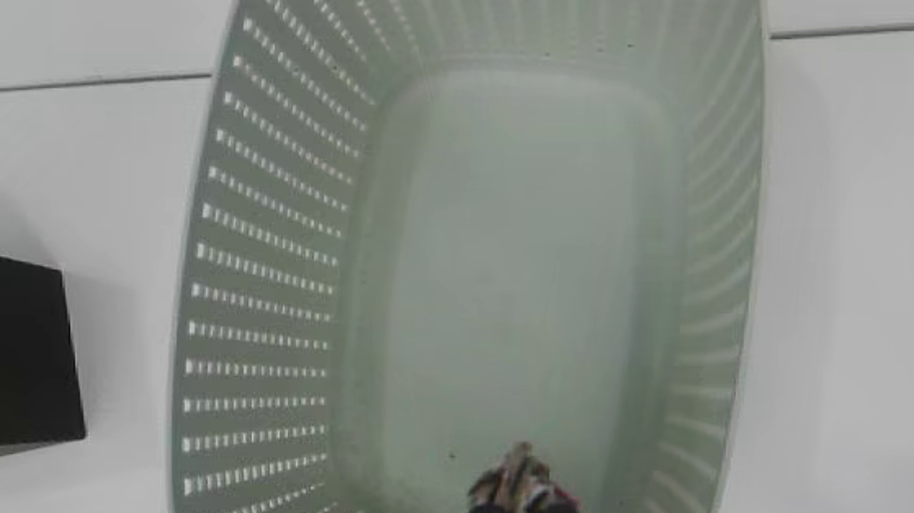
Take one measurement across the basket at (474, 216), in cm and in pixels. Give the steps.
Real size ≈ 15.9 cm
Edges: (177, 325), (744, 325)
Size in pixels = 744 - 177 = 567 px
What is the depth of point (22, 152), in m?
0.34
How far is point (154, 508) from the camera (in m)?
0.32
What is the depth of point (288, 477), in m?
0.28
